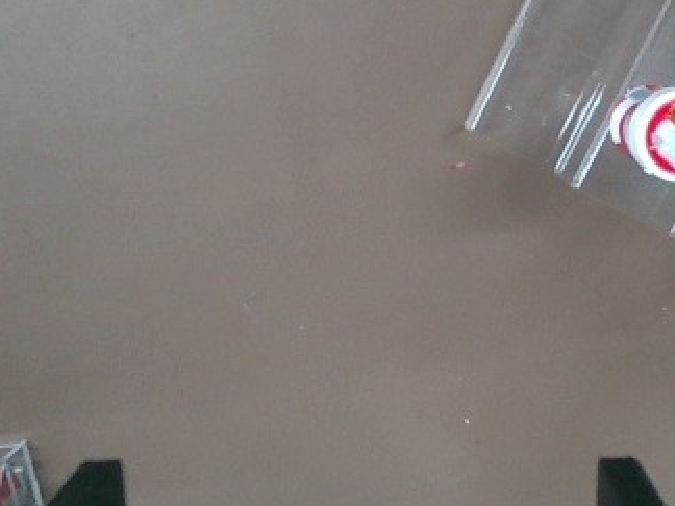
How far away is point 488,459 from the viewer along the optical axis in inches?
26.95

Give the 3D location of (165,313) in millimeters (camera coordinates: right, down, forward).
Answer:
(-136, 47, 684)

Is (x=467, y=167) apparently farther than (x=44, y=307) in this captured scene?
No

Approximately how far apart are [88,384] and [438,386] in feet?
0.933

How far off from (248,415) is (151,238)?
0.165m

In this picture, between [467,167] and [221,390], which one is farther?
[221,390]

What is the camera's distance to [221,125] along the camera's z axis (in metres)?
0.638

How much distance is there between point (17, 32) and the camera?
638 millimetres

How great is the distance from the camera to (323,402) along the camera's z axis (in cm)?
68.9

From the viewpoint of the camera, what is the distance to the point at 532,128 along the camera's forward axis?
611mm

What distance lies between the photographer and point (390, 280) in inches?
25.73

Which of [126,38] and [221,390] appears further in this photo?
[221,390]

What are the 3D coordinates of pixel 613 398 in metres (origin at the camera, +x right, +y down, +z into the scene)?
(0.221, 0.117, 0.657)

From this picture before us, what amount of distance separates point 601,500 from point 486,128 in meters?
0.501

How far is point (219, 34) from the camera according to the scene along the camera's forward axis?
62.0 cm

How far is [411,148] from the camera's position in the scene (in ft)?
2.050

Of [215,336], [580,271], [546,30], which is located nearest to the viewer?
[546,30]

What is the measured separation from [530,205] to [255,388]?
0.876ft

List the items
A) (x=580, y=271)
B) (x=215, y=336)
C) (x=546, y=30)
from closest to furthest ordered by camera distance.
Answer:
(x=546, y=30)
(x=580, y=271)
(x=215, y=336)

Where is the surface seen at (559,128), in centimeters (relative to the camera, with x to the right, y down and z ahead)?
(16.8, -9.4, 61.0)

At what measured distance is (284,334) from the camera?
676 mm

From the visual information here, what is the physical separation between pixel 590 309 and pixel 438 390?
13.8 centimetres

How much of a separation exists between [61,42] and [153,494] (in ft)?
1.230
